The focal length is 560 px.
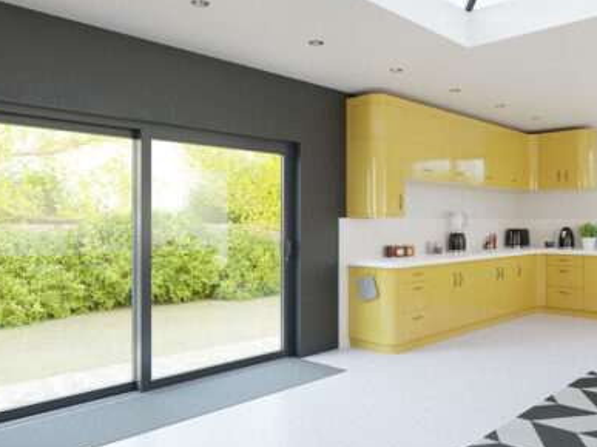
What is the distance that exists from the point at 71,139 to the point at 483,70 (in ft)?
10.2

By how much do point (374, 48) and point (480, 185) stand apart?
296cm

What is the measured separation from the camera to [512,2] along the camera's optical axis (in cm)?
367

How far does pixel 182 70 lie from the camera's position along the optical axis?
13.1 feet

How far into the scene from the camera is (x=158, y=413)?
3431mm

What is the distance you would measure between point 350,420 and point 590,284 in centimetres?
451

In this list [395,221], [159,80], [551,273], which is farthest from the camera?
[551,273]

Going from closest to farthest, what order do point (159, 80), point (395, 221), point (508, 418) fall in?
point (508, 418)
point (159, 80)
point (395, 221)

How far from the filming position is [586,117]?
633cm

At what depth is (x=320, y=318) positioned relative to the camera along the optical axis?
4.96 metres

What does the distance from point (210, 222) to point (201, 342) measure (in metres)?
0.93

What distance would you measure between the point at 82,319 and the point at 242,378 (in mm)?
1231

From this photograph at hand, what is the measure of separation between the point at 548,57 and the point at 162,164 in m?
2.94

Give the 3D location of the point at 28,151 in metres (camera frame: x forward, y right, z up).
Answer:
(3.47, -1.64, 0.43)

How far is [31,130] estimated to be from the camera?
347 centimetres

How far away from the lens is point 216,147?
437 cm

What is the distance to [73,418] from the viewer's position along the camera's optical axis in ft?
11.0

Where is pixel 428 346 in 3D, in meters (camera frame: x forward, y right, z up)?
(5.16, 1.23, -1.16)

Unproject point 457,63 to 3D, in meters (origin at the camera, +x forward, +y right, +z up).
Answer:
(4.29, 1.23, 1.23)

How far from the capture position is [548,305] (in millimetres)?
6842

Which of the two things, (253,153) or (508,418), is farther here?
(253,153)

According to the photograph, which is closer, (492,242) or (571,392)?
(571,392)

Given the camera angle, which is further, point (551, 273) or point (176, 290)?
point (551, 273)
